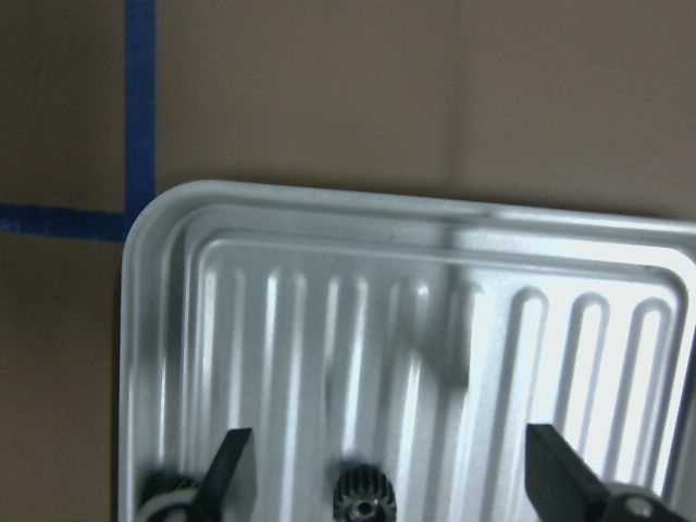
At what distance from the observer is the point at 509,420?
6.89 inches

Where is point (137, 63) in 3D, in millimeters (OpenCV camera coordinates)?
(-67, -62, 159)

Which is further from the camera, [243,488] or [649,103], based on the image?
[649,103]

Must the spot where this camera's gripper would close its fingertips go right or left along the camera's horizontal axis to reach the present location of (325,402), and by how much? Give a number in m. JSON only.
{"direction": "left", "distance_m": 0.020}

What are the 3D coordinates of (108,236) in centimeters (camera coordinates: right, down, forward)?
(-8.0, -0.8, 16.8)

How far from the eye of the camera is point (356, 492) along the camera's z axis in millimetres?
167

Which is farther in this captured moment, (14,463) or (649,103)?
(14,463)

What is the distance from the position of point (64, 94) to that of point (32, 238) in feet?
0.16

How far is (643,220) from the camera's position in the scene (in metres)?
0.16

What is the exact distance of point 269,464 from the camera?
7.05 inches

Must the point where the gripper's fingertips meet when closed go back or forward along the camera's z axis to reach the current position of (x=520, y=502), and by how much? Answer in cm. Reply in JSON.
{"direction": "forward", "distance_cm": 2.0}

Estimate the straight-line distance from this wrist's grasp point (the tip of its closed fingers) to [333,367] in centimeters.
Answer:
3.0

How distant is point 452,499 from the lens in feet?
0.59

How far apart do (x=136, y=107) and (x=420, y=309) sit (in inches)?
4.44

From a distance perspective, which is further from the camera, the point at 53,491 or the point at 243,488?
the point at 53,491

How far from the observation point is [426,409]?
0.17m

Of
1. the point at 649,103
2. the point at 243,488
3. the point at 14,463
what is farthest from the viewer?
the point at 14,463

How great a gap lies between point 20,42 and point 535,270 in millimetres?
181

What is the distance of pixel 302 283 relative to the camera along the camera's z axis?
168 mm

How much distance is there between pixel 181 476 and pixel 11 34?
0.16 metres

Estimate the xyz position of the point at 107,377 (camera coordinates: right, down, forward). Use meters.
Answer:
(-0.085, 0.041, 0.176)

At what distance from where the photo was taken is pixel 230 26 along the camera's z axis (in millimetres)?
157

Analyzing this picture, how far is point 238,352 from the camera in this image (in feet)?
0.57

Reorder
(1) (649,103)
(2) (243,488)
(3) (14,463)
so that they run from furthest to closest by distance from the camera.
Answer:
1. (3) (14,463)
2. (1) (649,103)
3. (2) (243,488)

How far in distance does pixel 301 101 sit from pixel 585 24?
0.298 ft

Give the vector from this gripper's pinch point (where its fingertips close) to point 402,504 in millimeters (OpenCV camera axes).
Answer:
(7, 29, 20)

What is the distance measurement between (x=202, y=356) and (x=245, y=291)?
27 mm
